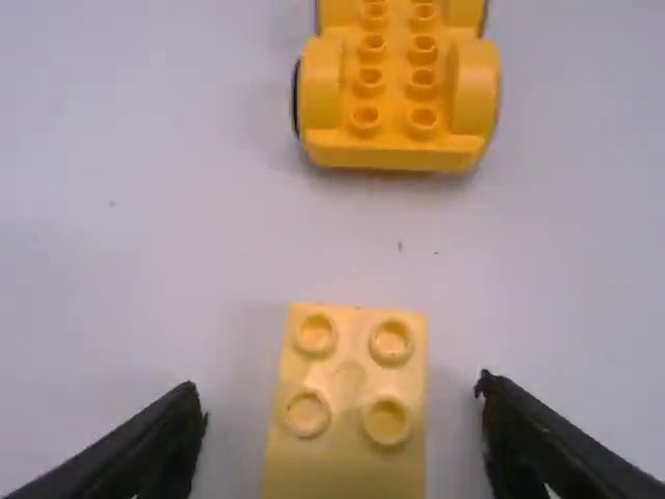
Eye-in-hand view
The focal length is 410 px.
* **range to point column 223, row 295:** 0.12 m.
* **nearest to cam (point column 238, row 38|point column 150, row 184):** Point column 150, row 184.
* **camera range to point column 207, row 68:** 0.16 m.
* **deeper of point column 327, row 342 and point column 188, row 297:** Point column 188, row 297.
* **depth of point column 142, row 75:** 0.16 m.
